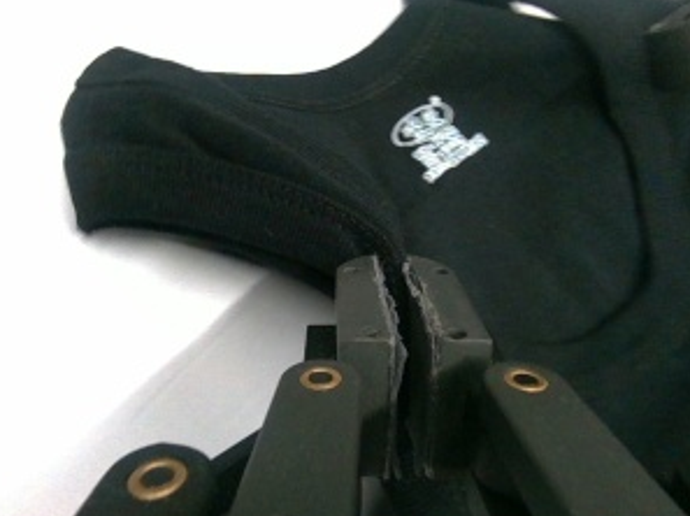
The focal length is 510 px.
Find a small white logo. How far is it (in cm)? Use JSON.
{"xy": [440, 135], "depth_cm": 16.1}
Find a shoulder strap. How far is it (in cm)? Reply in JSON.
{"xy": [203, 163], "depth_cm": 10.5}
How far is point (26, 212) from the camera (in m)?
0.125
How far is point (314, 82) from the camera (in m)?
0.161
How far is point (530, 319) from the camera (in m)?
0.133
